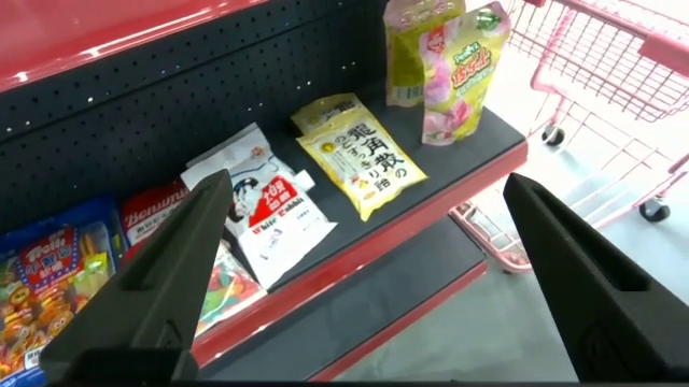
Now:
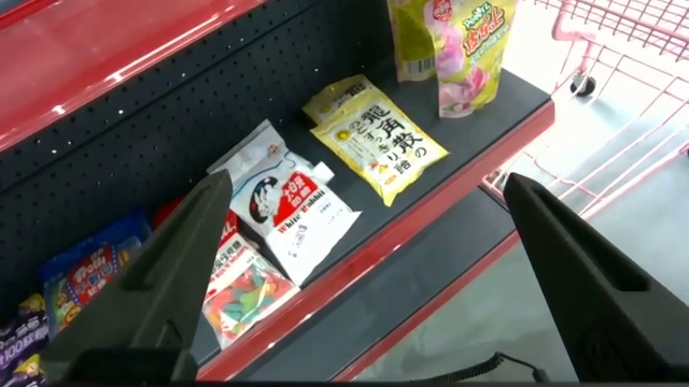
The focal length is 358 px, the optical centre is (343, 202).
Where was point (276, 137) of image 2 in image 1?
[262, 140]
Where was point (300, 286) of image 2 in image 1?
[267, 290]
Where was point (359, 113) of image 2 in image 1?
[345, 128]
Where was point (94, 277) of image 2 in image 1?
[49, 259]
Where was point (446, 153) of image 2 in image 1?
[424, 176]
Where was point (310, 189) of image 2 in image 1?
[290, 195]
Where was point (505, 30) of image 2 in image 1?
[490, 70]
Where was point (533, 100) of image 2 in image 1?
[509, 139]
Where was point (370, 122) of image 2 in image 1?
[356, 138]
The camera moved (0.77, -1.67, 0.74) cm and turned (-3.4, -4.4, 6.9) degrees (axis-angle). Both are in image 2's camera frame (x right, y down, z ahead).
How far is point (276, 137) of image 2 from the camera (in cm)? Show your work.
Match in image 1: (262, 140)
Lens distortion: small
With the camera's turn undone = (262, 140) rotated by (3.4, 4.4, -6.9) degrees = (282, 128)
Parallax in y = 128 − 137 = -9 px, too small to triangulate
Depth by eye ≈ 57.2 cm
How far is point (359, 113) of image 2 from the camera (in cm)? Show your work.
Match in image 1: (345, 128)
Lens distortion: small
With the camera's turn undone = (345, 128) rotated by (3.4, 4.4, -6.9) degrees = (362, 104)
Parallax in y = 104 − 113 = -9 px, too small to triangulate
Depth by eye ≈ 60.2 cm
